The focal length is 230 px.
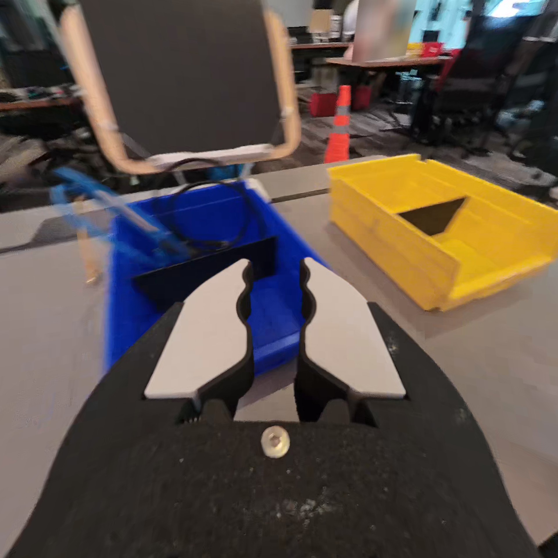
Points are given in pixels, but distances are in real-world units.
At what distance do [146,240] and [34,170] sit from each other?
3.18 meters

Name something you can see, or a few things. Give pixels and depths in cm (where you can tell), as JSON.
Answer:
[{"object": "blue bin", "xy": [193, 289]}, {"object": "blue cord", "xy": [126, 211]}, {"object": "thin black cord", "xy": [217, 217]}, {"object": "grey table", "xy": [465, 349], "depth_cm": 29.2}, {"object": "chair", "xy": [181, 75], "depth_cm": 38.2}, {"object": "yellow bin", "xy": [423, 229]}]

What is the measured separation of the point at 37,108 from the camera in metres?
1.71

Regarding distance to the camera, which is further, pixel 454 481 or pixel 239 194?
pixel 239 194

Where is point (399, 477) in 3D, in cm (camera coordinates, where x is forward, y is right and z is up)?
(4.4, 2.3, -3.7)

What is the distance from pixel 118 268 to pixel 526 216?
564 millimetres

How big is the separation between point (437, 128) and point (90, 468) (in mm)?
3807

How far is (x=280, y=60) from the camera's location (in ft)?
1.37

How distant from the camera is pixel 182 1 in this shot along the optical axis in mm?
373

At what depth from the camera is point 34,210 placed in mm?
541

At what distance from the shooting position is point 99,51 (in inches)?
13.81

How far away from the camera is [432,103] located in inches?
99.50

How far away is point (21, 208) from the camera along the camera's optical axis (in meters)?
1.90

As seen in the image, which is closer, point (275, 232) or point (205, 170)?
point (275, 232)

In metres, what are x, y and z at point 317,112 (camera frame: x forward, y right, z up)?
(3.905, 0.642, 2.775)

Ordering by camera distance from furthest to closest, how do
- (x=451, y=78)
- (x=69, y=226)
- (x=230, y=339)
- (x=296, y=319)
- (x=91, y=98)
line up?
(x=451, y=78), (x=69, y=226), (x=91, y=98), (x=296, y=319), (x=230, y=339)

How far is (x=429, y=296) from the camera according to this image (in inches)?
12.33

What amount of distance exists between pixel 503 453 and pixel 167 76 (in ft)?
2.12
